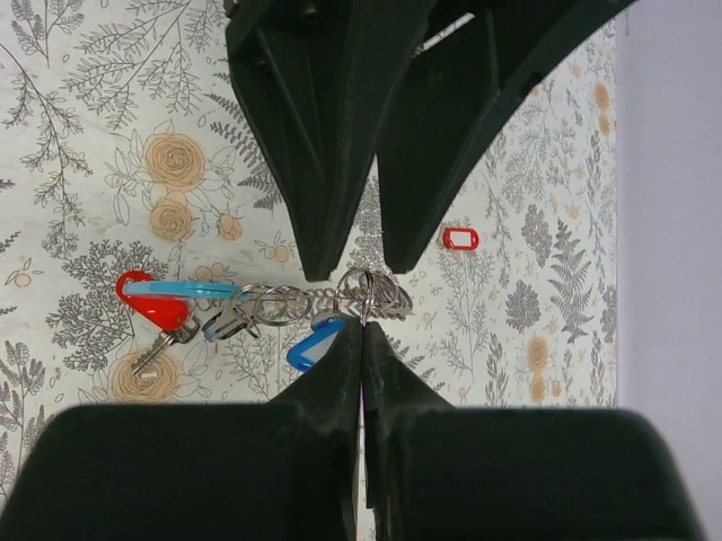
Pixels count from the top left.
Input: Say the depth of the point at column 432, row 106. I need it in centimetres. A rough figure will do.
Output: I'd say 15 cm.
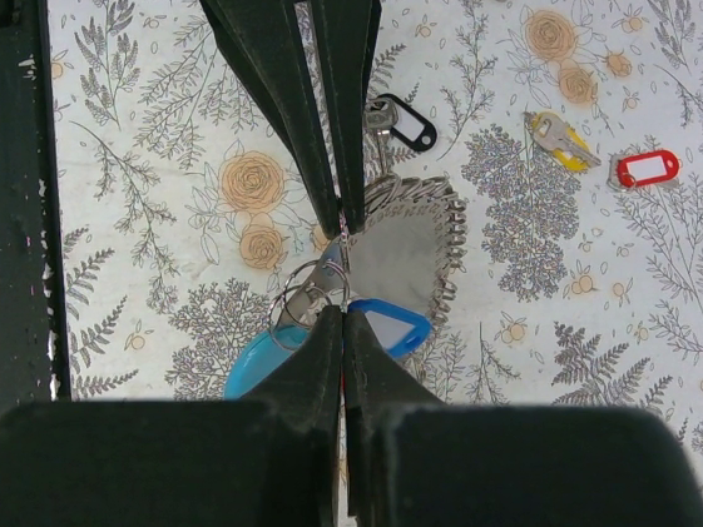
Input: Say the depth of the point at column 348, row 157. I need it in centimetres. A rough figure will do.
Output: I'd say 13 cm.
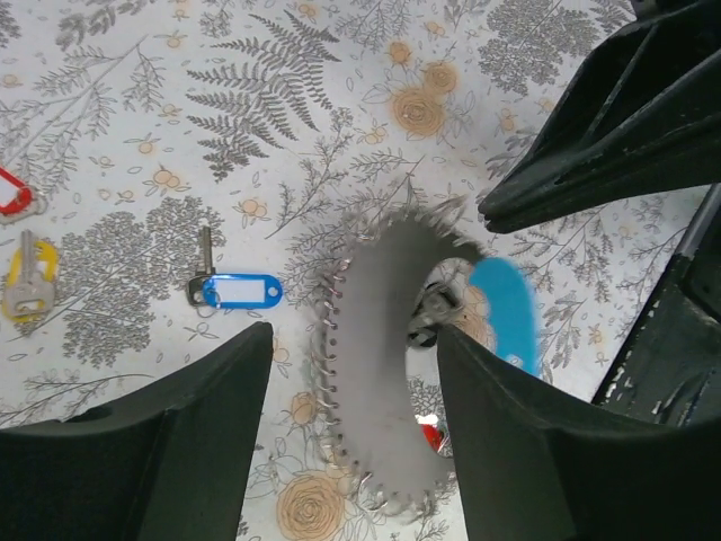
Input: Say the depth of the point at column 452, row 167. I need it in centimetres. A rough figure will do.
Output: I'd say 34 cm.
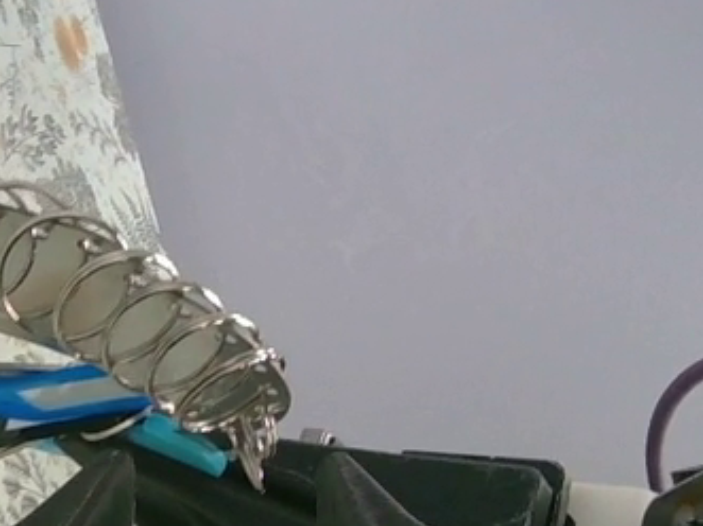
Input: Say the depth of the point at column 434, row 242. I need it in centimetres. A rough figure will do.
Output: I'd say 79 cm.
